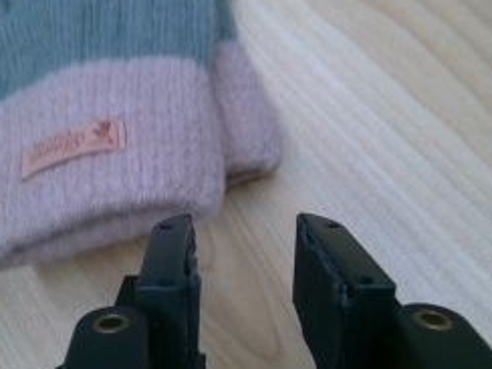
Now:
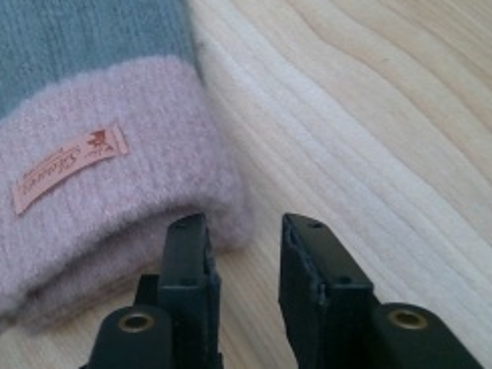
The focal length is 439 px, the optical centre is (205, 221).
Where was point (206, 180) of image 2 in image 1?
moved
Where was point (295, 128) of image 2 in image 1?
[320, 68]
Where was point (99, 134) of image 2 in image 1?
moved
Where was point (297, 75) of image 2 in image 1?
[322, 22]
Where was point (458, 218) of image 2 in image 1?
[466, 149]
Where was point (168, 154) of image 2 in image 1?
moved
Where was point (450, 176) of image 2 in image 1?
[459, 112]
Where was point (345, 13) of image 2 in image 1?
out of view
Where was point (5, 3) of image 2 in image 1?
out of view
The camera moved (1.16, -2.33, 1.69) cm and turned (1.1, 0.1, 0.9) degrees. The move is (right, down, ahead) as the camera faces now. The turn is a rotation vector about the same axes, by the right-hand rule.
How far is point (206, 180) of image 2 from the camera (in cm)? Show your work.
Match in image 1: it moved, so can't triangulate
Depth by eye ≈ 10.7 cm
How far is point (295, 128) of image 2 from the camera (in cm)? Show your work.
Match in image 1: (320, 68)
Lens distortion: small
With the camera's turn undone = (320, 68) rotated by (-1.1, -0.1, -0.9) degrees = (316, 76)
Disparity in y = 76 - 128 = -52 px
Pixels from centre = 76 - 221 = -145 px
Depth = (focal length × move down - pixels from centre × move ahead) / disparity = (439 × (-2.33) - (-145) × 1.69) / (-52) = (-1022.87 - (-245.05)) / (-52) = -777.82 / (-52) = 15.0 cm
